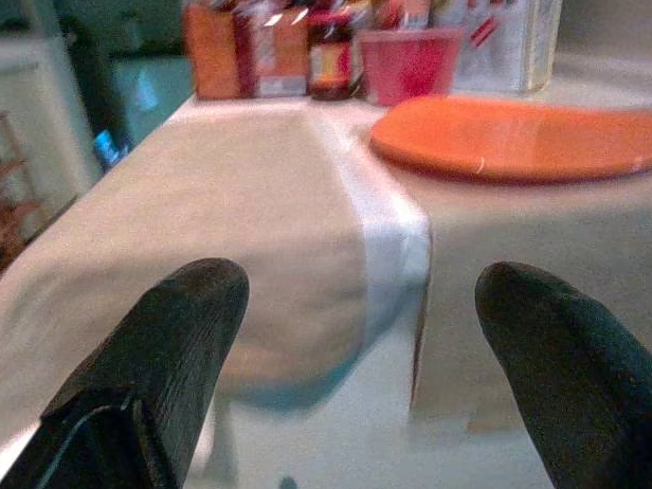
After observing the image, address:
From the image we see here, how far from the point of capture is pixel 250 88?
59.6 centimetres

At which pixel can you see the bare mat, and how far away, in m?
(198, 221), 0.245 m

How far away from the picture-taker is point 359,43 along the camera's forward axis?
508mm

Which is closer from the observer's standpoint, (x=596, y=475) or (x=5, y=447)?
(x=596, y=475)

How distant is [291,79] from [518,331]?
57.1cm

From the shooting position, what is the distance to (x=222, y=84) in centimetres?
59.3

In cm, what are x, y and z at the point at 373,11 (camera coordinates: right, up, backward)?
(6.2, 30.5, -55.5)

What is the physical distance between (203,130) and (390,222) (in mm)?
292

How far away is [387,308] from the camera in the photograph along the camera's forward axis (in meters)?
0.25

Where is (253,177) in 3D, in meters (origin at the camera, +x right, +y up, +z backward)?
(-0.052, 0.048, -0.310)

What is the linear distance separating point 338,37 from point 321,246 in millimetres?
406

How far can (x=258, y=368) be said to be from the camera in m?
0.25

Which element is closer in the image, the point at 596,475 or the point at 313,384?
the point at 596,475

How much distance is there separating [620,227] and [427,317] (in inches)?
4.81

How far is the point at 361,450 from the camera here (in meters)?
0.34

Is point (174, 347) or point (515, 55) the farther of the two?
point (515, 55)

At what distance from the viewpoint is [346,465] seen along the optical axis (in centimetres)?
34.4

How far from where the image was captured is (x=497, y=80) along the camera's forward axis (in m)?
0.56
